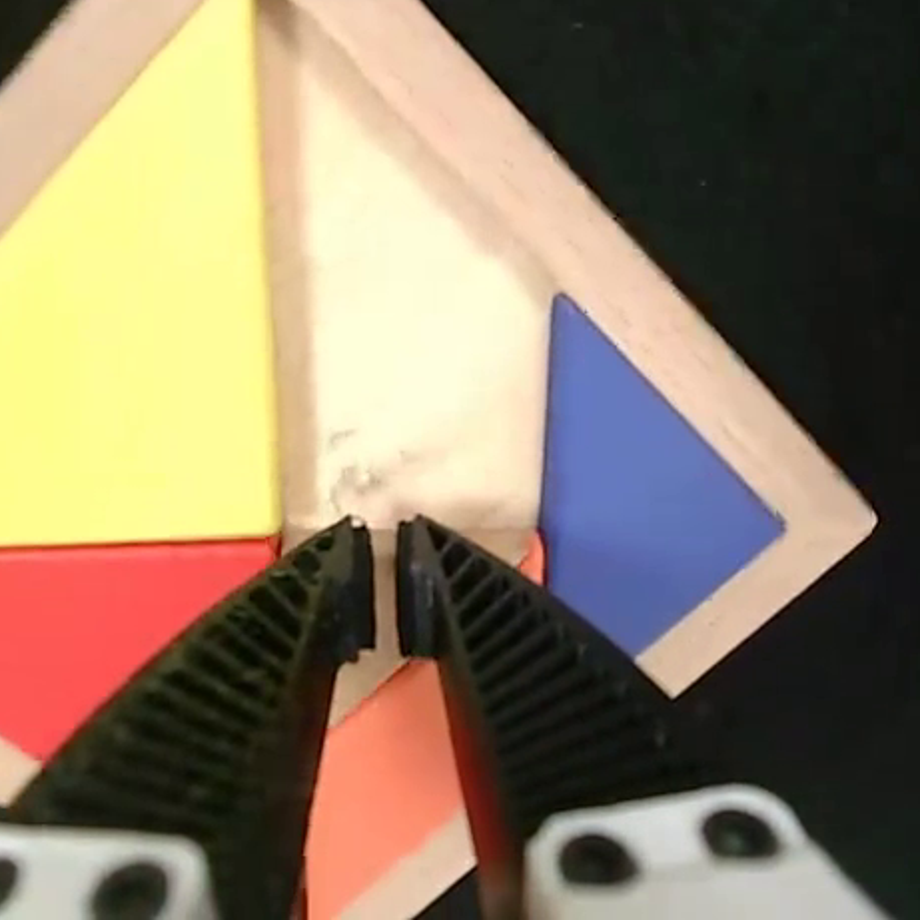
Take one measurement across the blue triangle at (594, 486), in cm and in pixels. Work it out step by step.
Actual span ~ 2.7 cm
Edges: (543, 535), (675, 410)
Span in the image = sqrt((675 - 543)**2 + (535 - 410)**2) = 182 px
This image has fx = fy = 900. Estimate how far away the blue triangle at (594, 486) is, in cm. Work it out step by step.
Depth = focal length * actual span / span in the image = 900 * 2.7 / 182 = 13.4 cm
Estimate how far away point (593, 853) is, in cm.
7.7
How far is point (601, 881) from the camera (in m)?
0.07
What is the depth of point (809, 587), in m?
0.14
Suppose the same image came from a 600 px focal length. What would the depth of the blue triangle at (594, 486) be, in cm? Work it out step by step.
Depth = focal length * actual span / span in the image = 600 * 2.7 / 182 = 8.9 cm
